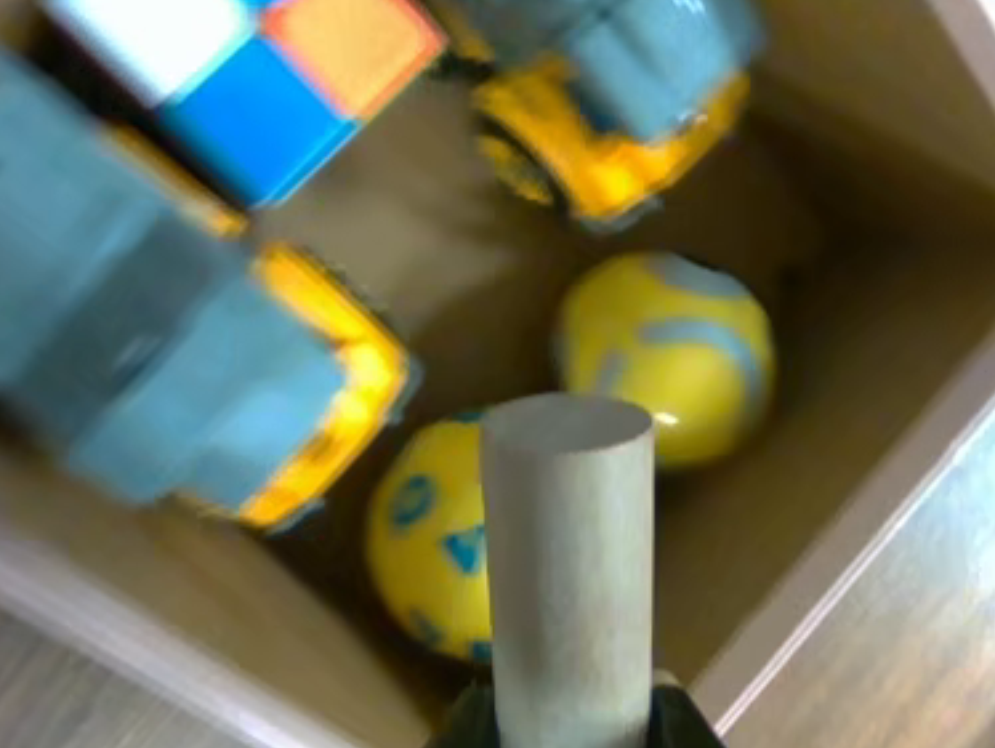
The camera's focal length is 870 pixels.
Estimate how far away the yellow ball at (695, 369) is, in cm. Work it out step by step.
Real size ≈ 5.8 cm
Edge pixels: (583, 279), (759, 421)
Size in pixels = √((759 − 583)² + (421 − 279)²) = 226 px
Distance from the camera = focal length × real size ÷ size in pixels = 870 × 5.8 ÷ 226 = 22.3 cm
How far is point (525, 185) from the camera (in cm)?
22.8
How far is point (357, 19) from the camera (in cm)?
16.9
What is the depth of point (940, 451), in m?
0.19
